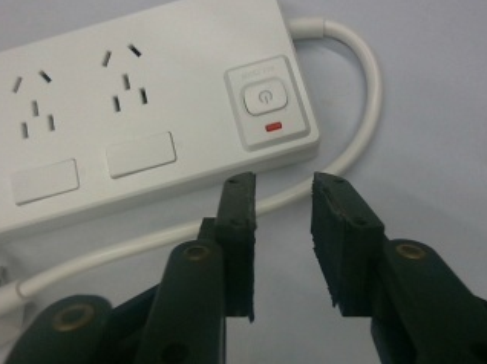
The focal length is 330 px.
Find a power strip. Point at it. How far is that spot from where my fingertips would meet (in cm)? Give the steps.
Where the fingertips would meet: pixel (280, 199), depth ≈ 11.2 cm
Power strip: pixel (106, 117), depth ≈ 15.0 cm
Forward = object depth - fingertip depth = 15.0 - 11.2 = 3.8 cm
Right of the fingertips ≈ -7.5 cm
Down from the fingertips ≈ -3.5 cm
Distance = √(forward² + right² + down²) = √(3.8² + (-7.5)² + (-3.5)²) = 9.1 cm
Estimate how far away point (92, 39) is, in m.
0.16
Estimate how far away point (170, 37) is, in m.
0.15
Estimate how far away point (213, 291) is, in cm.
6.2
